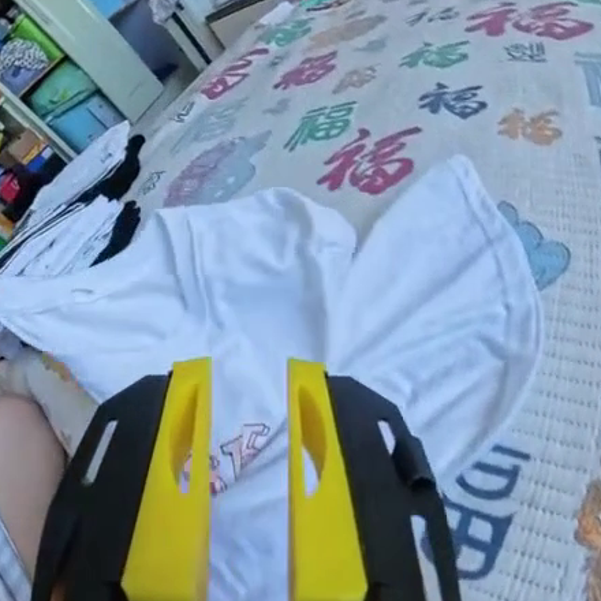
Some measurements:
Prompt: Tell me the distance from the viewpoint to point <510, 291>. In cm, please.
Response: Depth: 27.4 centimetres.

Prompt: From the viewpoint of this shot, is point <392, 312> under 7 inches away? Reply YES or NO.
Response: NO

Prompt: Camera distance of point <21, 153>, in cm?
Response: Roughly 196.1 centimetres.

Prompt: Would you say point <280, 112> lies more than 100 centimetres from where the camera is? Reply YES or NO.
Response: NO

